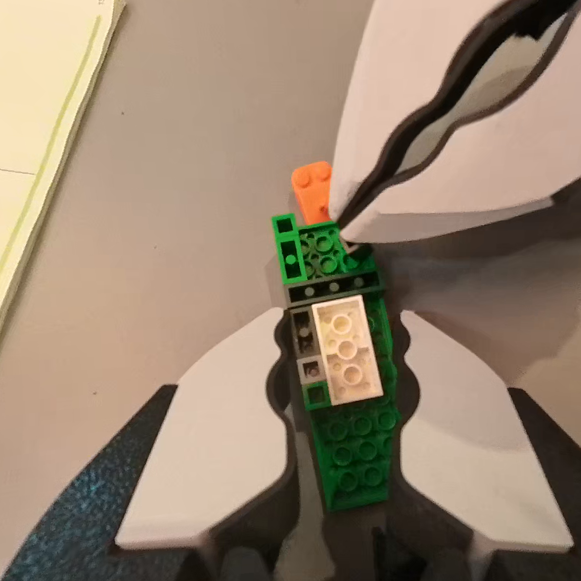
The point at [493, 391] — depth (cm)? 8.5
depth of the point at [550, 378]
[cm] 12.8
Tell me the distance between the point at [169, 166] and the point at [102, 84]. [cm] 5.4
